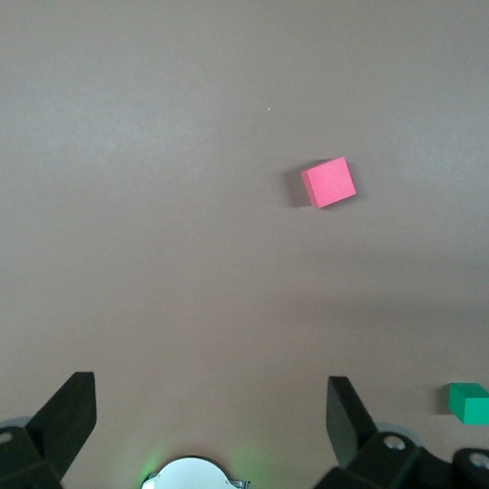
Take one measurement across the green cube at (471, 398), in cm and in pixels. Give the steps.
Real span ≈ 6.7 cm
Edges: (471, 383), (471, 424)
Apparent span = 424 − 383 = 41 px
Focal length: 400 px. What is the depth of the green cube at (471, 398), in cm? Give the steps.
Depth = focal length × real span ÷ apparent span = 400 × 6.7 ÷ 41 = 65.4 cm
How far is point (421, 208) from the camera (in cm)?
65.1
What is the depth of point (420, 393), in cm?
70.8
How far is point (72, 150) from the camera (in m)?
0.643
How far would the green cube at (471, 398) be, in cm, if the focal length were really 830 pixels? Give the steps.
Depth = focal length × real span ÷ apparent span = 830 × 6.7 ÷ 41 = 135.6 cm
